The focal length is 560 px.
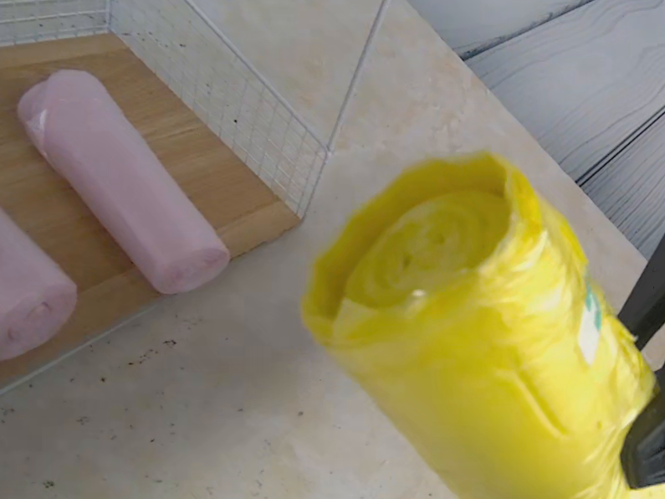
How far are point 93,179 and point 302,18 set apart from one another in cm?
32.3

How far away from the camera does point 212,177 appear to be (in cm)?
45.7

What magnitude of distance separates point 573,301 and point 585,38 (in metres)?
0.643

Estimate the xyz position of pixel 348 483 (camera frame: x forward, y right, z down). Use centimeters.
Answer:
(36.2, 1.1, 13.9)

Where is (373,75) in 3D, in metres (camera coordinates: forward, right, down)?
(0.627, 0.050, -0.167)

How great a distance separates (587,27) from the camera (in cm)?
63.6

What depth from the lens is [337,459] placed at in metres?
0.369

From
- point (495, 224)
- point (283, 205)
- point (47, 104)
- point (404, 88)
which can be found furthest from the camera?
point (404, 88)

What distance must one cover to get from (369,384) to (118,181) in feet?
0.990

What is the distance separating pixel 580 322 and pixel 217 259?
0.993ft

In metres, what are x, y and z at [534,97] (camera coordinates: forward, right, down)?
(0.709, 0.258, -0.186)

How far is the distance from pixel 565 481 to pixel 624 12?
64.0cm

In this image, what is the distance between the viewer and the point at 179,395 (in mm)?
368

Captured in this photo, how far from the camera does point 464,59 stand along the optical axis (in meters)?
0.759

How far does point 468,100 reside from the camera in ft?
2.222

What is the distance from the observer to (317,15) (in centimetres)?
65.2

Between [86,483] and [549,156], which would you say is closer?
[86,483]

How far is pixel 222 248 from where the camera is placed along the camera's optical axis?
15.11 inches

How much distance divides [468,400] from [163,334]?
30.9cm

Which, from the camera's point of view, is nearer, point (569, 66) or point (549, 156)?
point (569, 66)

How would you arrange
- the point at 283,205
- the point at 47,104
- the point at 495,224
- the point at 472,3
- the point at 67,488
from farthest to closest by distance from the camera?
1. the point at 472,3
2. the point at 283,205
3. the point at 47,104
4. the point at 67,488
5. the point at 495,224

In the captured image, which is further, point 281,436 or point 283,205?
point 283,205

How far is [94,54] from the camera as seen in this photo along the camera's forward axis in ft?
1.605
